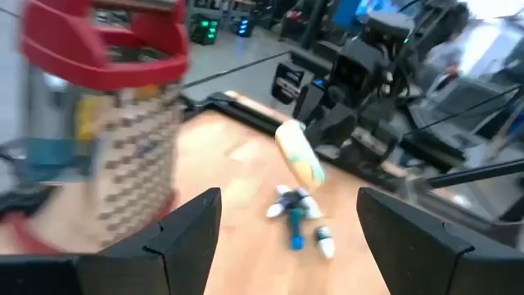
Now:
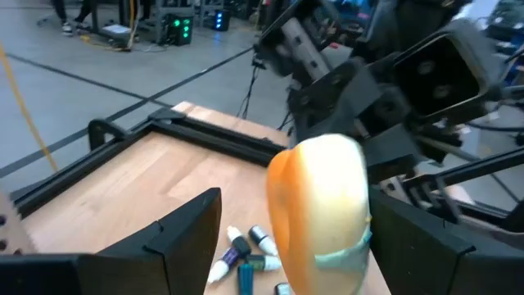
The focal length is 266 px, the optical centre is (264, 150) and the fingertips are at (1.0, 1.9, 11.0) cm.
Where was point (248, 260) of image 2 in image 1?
[296, 207]
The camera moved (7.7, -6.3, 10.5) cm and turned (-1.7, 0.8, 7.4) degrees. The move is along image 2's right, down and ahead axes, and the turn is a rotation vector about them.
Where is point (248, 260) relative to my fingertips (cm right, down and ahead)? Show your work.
In image 1: (296, 207)
Lens distortion: small
Without the rotation = (296, 207) rotated by (1.7, -0.8, -7.4) degrees = (299, 194)
Shift in y = 194 - 260 = -66 px
Pixels from centre = 194 - 150 = 44 px
Depth = (focal length × move down - pixels from centre × move ahead) / shift = (266 × (-6.3) - 44 × 10.5) / (-66) = (-1675.8 - 462) / (-66) = -2137.8 / (-66) = 32.4 cm
Right of the camera = (x - centre x) × depth / focal length = (248 - 264) × 32.4 / 266 = -1.9 cm
Down from the camera = (y - centre y) × depth / focal length = (260 - 150) × 32.4 / 266 = 13.4 cm
Offset = (right, down, depth) - fingertips = (-1.9, 13.4, 32.4) - (1.0, 1.9, 11.0) = (-2.9, 11.5, 21.4) cm
If I closed now, would that point be between the fingertips? no
